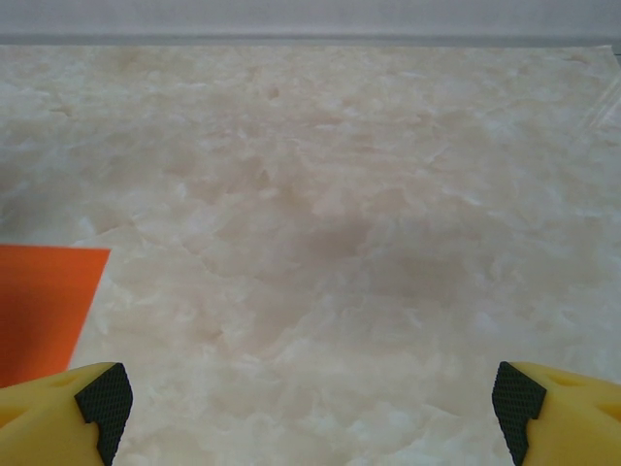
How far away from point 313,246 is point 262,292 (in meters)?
0.056

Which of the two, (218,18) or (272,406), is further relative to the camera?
(218,18)

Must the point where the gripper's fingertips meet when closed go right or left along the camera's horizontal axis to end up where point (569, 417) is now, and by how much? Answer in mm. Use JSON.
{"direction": "right", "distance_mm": 46}

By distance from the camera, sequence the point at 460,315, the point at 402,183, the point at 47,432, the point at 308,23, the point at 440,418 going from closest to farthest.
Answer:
1. the point at 47,432
2. the point at 440,418
3. the point at 460,315
4. the point at 402,183
5. the point at 308,23

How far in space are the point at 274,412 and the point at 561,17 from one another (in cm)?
51.8

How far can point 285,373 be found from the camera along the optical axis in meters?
0.263

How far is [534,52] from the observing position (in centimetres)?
42.3

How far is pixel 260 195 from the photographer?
0.338 meters

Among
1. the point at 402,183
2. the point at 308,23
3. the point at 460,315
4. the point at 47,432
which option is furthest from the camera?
the point at 308,23

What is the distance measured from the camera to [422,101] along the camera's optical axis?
39.0cm

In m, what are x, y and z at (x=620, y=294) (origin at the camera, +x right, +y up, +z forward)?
(0.231, -0.043, 0.281)

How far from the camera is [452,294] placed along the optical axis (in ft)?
0.939

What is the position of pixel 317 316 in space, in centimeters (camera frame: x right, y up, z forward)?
(0.5, -5.8, 28.2)

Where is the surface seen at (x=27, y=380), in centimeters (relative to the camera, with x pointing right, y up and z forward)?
(-20.0, -10.1, 26.7)

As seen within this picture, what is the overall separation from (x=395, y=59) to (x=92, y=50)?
0.360 meters

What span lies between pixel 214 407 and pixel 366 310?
124mm

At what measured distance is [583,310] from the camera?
10.89 inches

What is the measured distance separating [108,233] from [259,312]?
6.02 inches

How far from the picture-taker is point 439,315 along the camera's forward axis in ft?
0.916

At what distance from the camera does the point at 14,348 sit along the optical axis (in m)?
0.278

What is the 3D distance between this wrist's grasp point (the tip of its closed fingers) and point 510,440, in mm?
48

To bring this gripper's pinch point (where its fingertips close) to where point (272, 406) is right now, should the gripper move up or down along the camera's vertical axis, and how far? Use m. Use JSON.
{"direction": "down", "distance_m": 0.077}

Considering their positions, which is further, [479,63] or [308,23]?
[308,23]

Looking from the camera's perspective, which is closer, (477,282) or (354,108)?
(477,282)

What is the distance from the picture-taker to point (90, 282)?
11.92 inches

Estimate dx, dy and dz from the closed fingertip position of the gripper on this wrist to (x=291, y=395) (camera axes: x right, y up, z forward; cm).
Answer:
(-1.3, -7.1, 16.2)

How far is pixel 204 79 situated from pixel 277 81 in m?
0.082
